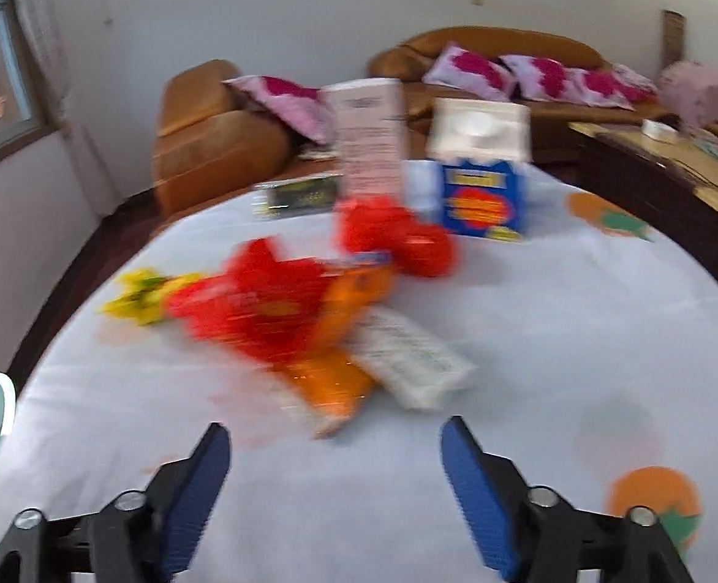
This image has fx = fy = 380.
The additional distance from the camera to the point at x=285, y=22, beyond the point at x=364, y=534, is 1.87 metres.
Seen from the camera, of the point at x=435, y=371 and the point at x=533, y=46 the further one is the point at x=533, y=46.
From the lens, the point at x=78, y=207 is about 1.85 metres away.
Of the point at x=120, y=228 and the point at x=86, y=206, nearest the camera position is the point at x=86, y=206.
